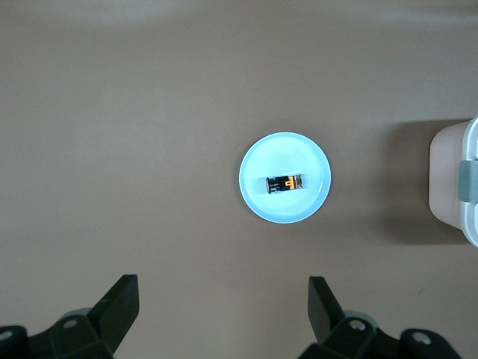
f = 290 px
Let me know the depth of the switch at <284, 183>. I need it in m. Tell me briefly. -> Roughly 0.573 m from the viewpoint.
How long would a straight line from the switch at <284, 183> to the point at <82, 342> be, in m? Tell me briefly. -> Looks like 0.501 m.
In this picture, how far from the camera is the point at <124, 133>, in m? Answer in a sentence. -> Its depth is about 0.613 m.
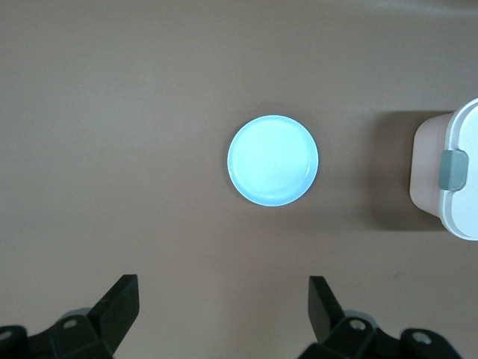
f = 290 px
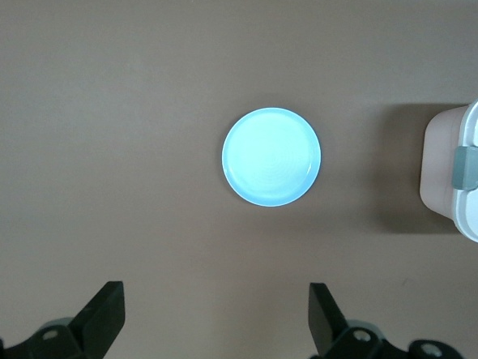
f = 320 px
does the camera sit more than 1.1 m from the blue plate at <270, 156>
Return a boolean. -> false
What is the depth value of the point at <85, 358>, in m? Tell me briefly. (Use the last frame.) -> 0.086 m or so.
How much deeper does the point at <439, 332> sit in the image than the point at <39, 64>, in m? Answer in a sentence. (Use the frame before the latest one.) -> Depth difference is 0.096 m.
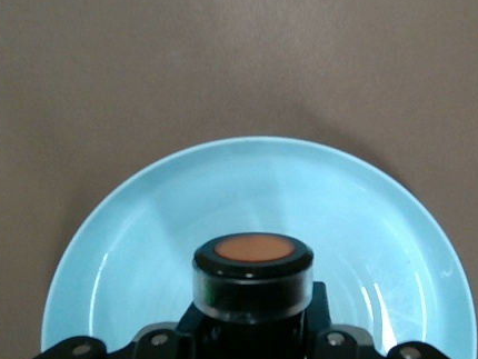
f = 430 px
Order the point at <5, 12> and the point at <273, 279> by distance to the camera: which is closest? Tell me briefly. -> Closer: the point at <273, 279>
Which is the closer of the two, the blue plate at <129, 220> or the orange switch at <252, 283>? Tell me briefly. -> the orange switch
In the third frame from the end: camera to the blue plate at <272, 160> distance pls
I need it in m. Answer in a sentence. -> It's 0.606 m away.
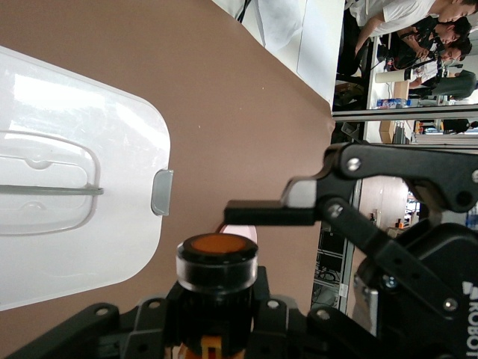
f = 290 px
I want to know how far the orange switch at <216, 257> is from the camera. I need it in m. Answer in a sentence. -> The orange switch at <216, 257> sits about 0.117 m away.
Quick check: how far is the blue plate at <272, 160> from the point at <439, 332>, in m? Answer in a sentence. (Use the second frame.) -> I get 0.568 m.
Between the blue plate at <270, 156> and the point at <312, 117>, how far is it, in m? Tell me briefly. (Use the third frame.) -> Around 0.109 m, point to point.
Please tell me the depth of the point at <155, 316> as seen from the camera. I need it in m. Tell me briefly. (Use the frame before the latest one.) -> Looks like 0.204 m.
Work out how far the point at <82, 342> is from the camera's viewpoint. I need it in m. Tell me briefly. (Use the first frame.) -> 0.093 m, roughly.
